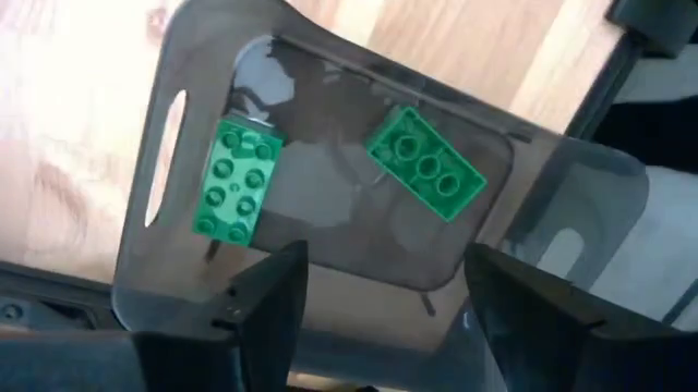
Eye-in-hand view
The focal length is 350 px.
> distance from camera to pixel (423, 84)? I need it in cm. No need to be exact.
~20cm
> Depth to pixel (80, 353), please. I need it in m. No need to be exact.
~0.03m
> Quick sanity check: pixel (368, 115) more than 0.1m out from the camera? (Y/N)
Y
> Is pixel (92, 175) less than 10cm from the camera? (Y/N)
N
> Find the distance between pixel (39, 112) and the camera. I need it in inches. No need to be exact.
~7in
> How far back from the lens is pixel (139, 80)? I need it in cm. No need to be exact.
~18cm
